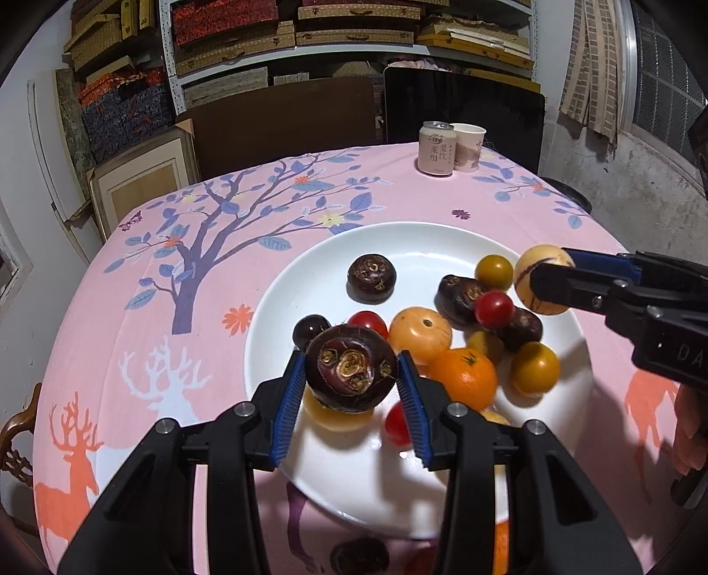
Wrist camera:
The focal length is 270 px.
Operator: From where the camera stands, is the drink can at pixel (436,148) or the white plate at pixel (310,283) closer? Answer in a sentence.
Robot: In the depth comparison of the drink can at pixel (436,148) and the white plate at pixel (310,283), the closer one is the white plate.
Operator: How far back from the lens is the paper cup at pixel (469,146)? (Unit: centimeters) Answer in a sentence.
Robot: The range from the camera to the paper cup at pixel (469,146) is 39.8cm.
Operator: What's the distance from my viewpoint to the dark brown round fruit at pixel (350,372)? (Unit: centimeters) Answer in a sentence.
Robot: Looking through the camera, the dark brown round fruit at pixel (350,372) is about 10.6cm away.
Operator: Give me the depth of the point at (393,211). (Unit: centimeters) Answer in a sentence.
Robot: The estimated depth of the point at (393,211) from the camera is 34.4cm.
Operator: Which sits in front relative to the camera, the point at (444,438) or the point at (424,253)? Answer in a sentence.
Robot: In this photo, of the point at (444,438) and the point at (424,253), the one closer to the camera is the point at (444,438).
Operator: how far is the point at (444,438) from the white plate at pixel (310,283) in real life
(Unit: centimeters) Answer in a sentence.
Robot: The white plate at pixel (310,283) and the point at (444,438) sit about 17.8cm from each other.
Operator: depth from camera for the point at (236,173)
(Unit: centimeters) Answer in a sentence.
Robot: The camera depth at the point at (236,173) is 48.2cm.
Operator: Looking at this photo, what's the depth of the point at (253,411)? (Unit: centimeters) Answer in a sentence.
Robot: From the look of it, the point at (253,411) is 7.3cm from the camera.
